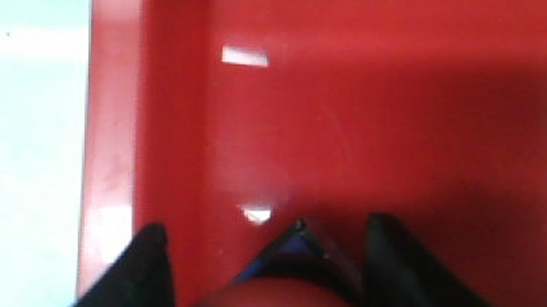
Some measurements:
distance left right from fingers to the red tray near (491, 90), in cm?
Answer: 5.7 cm to the right
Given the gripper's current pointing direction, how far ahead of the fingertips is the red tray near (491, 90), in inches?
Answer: About 2.6 in
